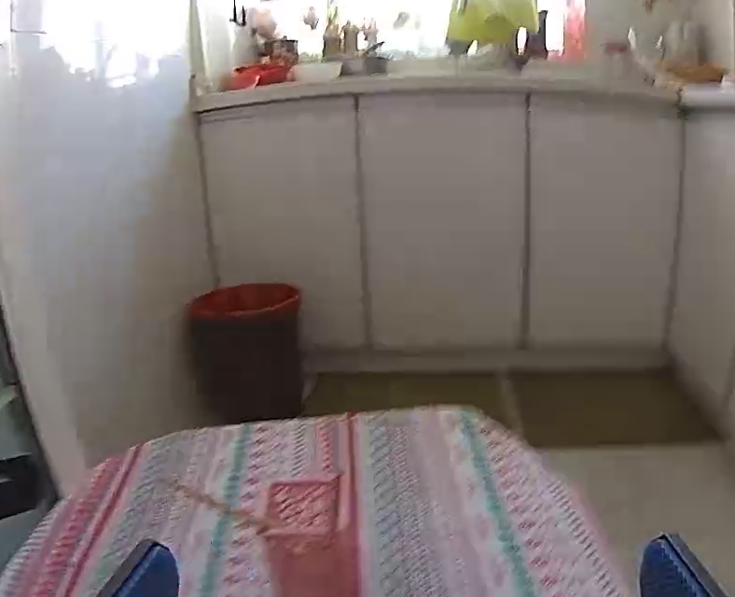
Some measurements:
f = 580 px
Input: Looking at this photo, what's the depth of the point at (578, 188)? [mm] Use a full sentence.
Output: The estimated depth of the point at (578, 188) from the camera is 1323mm.
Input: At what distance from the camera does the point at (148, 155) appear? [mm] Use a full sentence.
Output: Looking through the camera, the point at (148, 155) is about 1114mm away.
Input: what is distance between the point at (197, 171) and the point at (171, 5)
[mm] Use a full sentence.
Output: The point at (197, 171) and the point at (171, 5) are 429mm apart.
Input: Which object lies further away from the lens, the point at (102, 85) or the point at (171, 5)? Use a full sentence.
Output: Of the point at (102, 85) and the point at (171, 5), the more remote from the camera is the point at (171, 5).
